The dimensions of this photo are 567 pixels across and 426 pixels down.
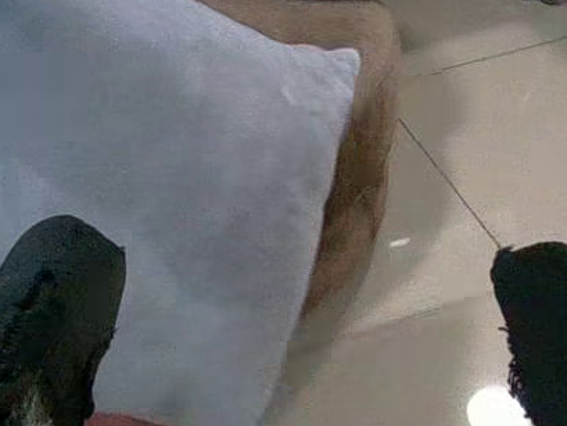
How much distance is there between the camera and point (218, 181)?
0.964 ft

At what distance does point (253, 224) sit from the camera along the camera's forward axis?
311 millimetres

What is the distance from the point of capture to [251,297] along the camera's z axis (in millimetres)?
327

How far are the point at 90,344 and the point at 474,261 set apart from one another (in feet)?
2.679

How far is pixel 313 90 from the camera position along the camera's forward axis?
0.330 meters

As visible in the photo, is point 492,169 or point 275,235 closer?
point 275,235

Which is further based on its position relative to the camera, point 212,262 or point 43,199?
point 212,262

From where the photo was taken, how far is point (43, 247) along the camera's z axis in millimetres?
82

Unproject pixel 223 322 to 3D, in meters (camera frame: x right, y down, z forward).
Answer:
(-0.035, 0.063, 0.324)

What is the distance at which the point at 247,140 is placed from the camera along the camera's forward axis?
11.70 inches

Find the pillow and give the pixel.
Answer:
(71, 110)

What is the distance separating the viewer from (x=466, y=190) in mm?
939

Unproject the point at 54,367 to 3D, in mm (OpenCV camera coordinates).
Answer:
(-28, 19, 69)

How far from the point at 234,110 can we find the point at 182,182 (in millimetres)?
46

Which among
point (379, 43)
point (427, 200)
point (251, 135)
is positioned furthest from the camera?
point (427, 200)

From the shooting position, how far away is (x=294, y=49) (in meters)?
0.342

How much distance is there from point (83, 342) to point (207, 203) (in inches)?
8.57

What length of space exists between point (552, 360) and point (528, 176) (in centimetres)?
93.0
